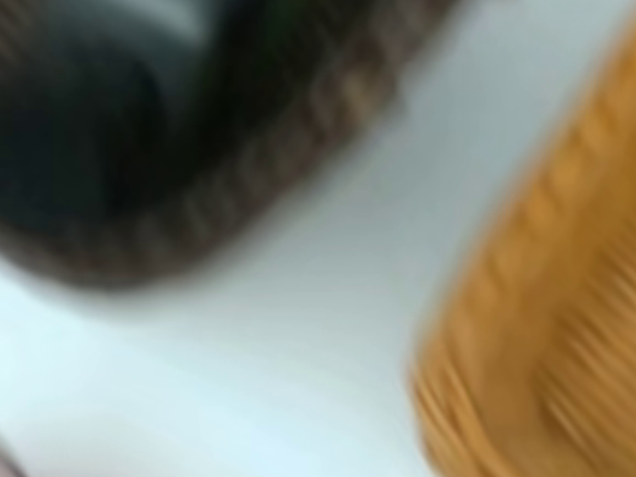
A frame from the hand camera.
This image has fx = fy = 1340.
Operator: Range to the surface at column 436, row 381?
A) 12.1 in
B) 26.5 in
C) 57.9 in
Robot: A
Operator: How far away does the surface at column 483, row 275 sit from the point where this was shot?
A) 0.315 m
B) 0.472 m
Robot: A
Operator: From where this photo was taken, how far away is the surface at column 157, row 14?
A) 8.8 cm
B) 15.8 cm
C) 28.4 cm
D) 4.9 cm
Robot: C
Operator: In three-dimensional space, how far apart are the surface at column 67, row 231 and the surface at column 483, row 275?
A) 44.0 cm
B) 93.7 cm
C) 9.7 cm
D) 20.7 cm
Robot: C
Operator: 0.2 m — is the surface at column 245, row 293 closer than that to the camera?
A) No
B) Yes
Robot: A
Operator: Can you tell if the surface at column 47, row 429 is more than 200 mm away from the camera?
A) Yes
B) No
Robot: A
